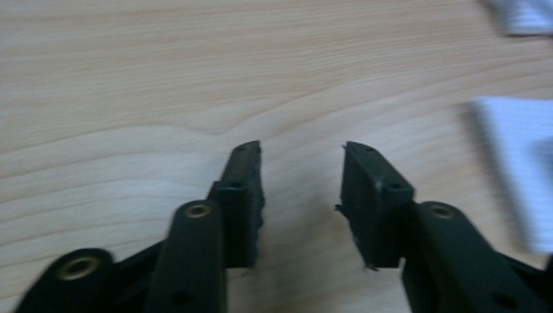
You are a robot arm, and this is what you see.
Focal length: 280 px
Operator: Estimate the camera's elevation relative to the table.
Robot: 111 millimeters
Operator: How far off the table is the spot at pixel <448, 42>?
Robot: 0 millimeters
